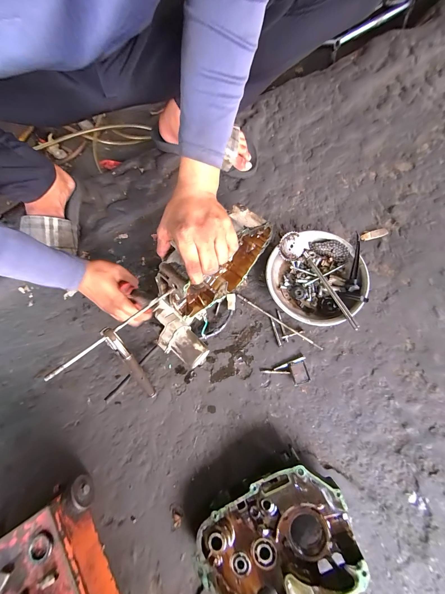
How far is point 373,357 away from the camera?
18.19 inches

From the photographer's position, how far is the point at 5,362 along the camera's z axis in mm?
476

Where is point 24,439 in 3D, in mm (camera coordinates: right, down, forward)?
(-386, 277, 434)

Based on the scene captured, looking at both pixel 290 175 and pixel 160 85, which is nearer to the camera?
pixel 160 85

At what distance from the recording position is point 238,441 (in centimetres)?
42.6

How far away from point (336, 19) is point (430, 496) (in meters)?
0.76

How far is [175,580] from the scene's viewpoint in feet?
1.22

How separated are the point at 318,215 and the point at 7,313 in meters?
0.77

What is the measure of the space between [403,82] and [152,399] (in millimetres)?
1075

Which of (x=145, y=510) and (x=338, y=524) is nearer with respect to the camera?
(x=338, y=524)

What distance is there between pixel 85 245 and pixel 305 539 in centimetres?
72.1

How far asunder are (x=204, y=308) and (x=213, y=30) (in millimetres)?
364

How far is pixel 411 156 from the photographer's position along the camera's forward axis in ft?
1.97

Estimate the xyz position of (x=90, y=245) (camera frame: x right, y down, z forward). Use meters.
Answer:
(-0.314, -0.122, 0.528)

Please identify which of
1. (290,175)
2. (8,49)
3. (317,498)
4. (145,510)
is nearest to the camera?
(8,49)

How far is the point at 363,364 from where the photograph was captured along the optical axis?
17.99 inches

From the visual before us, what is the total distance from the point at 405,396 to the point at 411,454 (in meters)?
0.10

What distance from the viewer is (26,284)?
1.676 ft

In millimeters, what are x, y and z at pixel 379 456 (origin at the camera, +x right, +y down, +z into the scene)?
(291, 294, 412)

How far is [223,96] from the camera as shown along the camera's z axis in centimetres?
26.4

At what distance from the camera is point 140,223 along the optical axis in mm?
551

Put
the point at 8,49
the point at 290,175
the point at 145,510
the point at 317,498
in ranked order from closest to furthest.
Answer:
the point at 8,49 → the point at 317,498 → the point at 145,510 → the point at 290,175

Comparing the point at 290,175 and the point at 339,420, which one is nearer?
the point at 339,420
